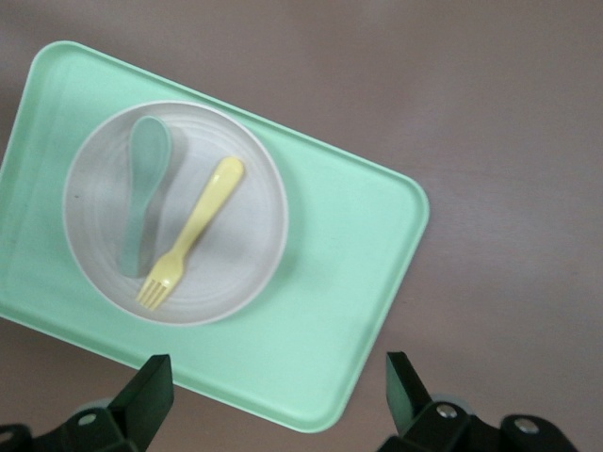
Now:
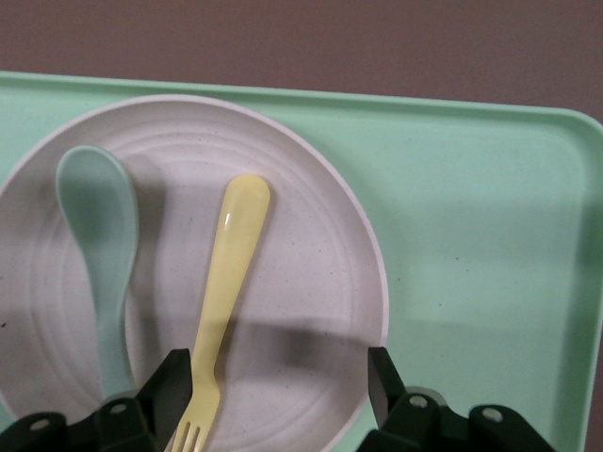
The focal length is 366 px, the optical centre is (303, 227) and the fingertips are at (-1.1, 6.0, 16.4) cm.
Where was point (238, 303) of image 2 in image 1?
[207, 224]
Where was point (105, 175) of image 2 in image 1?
[158, 134]
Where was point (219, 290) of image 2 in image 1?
[199, 214]
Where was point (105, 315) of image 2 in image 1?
[135, 209]
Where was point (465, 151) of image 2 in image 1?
[354, 182]
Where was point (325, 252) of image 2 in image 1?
[262, 212]
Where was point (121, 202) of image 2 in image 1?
[161, 151]
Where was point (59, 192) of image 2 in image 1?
[132, 136]
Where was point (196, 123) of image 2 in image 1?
[214, 121]
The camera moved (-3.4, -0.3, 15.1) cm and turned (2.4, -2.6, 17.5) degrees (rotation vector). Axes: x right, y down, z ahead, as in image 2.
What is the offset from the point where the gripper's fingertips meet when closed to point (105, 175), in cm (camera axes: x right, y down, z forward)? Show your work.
Match in image 1: (158, 134)
Lens distortion: small
Without the rotation = (158, 134) rotated by (-2.4, 2.6, -17.5) degrees = (159, 195)
Disparity in x = 159 - 105 = 54 px
Pixels from centre = 159 - 303 = -144 px
Depth = (focal length * move right - pixels from centre * move ahead) / disparity = (366 * (-3.4) - (-144) * 15.1) / 54 = (-1244.4 - (-2174.4)) / 54 = 930 / 54 = 17.2 cm
Right of the camera = (x - centre x) * depth / focal length = (105 - 303) * 17.2 / 366 = -9.3 cm
Down from the camera = (y - centre y) * depth / focal length = (175 - 227) * 17.2 / 366 = -2.4 cm
From the fingertips = (right, down, depth) - fingertips = (-9.3, -2.4, 17.2) - (-1.1, 6.0, 16.4) = (-8.2, -8.4, 0.8) cm
Between the fingers? no
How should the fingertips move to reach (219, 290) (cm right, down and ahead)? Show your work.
Match in image 1: (199, 214)
Lens distortion: small
Without the rotation = (199, 214) rotated by (-2.4, 2.6, -17.5) degrees = (220, 258)
Disparity in y = 258 - 290 = -32 px
Pixels from centre = 258 - 227 = 31 px
Depth = (focal length * move down - pixels from centre * move ahead) / disparity = (366 * (-0.3) - 31 * 15.1) / (-32) = (-109.8 - 468.1) / (-32) = -577.9 / (-32) = 18.1 cm
Right of the camera = (x - centre x) * depth / focal length = (219 - 303) * 18.1 / 366 = -4.2 cm
Down from the camera = (y - centre y) * depth / focal length = (290 - 227) * 18.1 / 366 = 3.1 cm
From the fingertips = (right, down, depth) - fingertips = (-4.2, 3.1, 18.1) - (-1.1, 6.0, 16.4) = (-3.1, -2.9, 1.7) cm
Between the fingers? no
